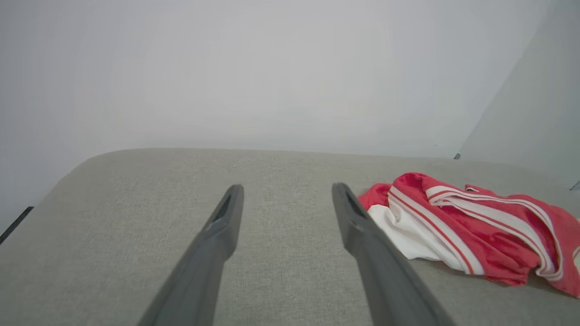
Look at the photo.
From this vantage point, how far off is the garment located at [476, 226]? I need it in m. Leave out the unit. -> 0.26
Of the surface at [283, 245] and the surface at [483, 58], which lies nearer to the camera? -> surface at [283, 245]
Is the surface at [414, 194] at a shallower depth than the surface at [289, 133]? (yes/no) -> Yes
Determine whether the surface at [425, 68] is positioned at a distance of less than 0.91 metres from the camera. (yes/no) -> Yes
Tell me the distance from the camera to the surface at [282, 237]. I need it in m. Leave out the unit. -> 0.27
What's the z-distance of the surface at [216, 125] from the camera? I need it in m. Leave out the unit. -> 0.53
